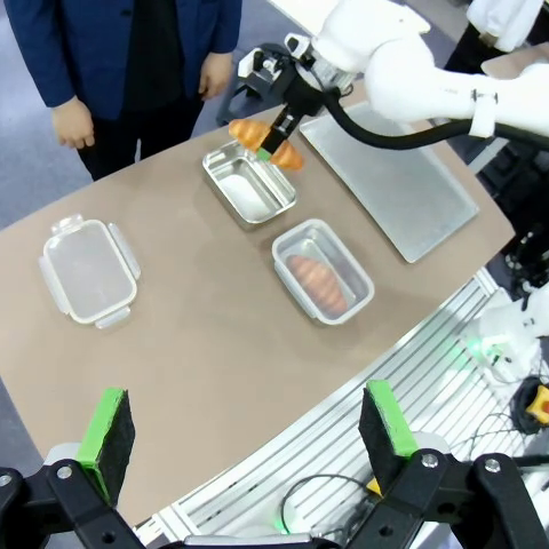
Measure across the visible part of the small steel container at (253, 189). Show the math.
Physical size ≈ 17.9 cm
Edge pixels: (222, 148), (274, 216)
Apparent size = sqrt((274 - 222)^2 + (216 - 148)^2) = 86 px
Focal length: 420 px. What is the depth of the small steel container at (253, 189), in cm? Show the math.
Depth = focal length * physical size / apparent size = 420 * 17.9 / 86 = 87.4 cm
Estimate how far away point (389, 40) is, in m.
0.476
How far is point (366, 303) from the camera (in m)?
0.734
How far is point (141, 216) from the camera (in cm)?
78.2
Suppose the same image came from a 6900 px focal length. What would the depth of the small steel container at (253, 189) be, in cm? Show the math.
Depth = focal length * physical size / apparent size = 6900 * 17.9 / 86 = 1436.2 cm
